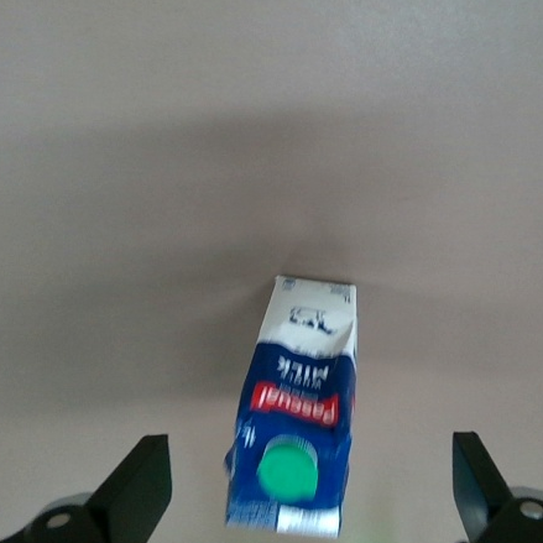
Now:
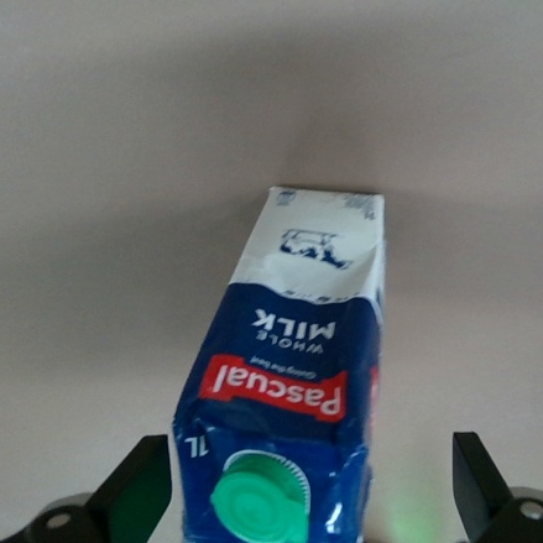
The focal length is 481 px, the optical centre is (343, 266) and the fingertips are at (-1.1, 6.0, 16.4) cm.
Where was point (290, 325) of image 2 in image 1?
[299, 371]
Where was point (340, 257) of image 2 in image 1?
[329, 327]
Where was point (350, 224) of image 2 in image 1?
[335, 305]
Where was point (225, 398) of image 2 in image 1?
[266, 411]
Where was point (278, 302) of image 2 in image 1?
[291, 356]
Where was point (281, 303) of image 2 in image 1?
[292, 356]
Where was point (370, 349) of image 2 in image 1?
[351, 385]
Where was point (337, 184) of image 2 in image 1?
[323, 276]
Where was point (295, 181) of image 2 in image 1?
[293, 272]
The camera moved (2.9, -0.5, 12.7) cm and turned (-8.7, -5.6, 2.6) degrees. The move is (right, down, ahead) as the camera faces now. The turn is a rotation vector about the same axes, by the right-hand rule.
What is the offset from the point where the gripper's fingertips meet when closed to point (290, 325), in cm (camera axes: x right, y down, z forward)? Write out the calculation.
Same point in image 1: (299, 371)
Lens distortion: small
Without the rotation = (299, 371) rotated by (8.7, 5.6, -2.6) degrees = (350, 297)
Parallax in x = 350 - 290 = 60 px
Pixels from centre = 350 - 343 = 7 px
Depth = (focal length * move right - pixels from centre * move ahead) / parallax = (481 * 2.9 - 7 * 12.7) / 60 = (1394.9 - 88.9) / 60 = 1306 / 60 = 21.8 cm
Right of the camera = (x - centre x) * depth / focal length = (290 - 343) * 21.8 / 481 = -2.4 cm
Down from the camera = (y - centre y) * depth / focal length = (325 - 266) * 21.8 / 481 = 2.7 cm
From the fingertips = (right, down, depth) - fingertips = (-2.4, 2.7, 21.8) - (-1.1, 6.0, 16.4) = (-1.3, -3.3, 5.4) cm
Between the fingers? no
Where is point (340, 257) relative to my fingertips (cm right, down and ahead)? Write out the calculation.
Same point in image 1: (329, 327)
Lens distortion: small
Without the rotation = (329, 327) rotated by (8.7, 5.6, -2.6) degrees = (377, 253)
Parallax in x = 377 - 340 = 37 px
Pixels from centre = 377 - 343 = 34 px
Depth = (focal length * move right - pixels from centre * move ahead) / parallax = (481 * 2.9 - 34 * 12.7) / 37 = (1394.9 - 431.8) / 37 = 963.1 / 37 = 26.0 cm
Right of the camera = (x - centre x) * depth / focal length = (340 - 343) * 26.0 / 481 = -0.2 cm
Down from the camera = (y - centre y) * depth / focal length = (257 - 266) * 26.0 / 481 = -0.5 cm
From the fingertips = (right, down, depth) - fingertips = (-0.2, -0.5, 26.0) - (-1.1, 6.0, 16.4) = (0.9, -6.5, 9.6) cm
Between the fingers? no
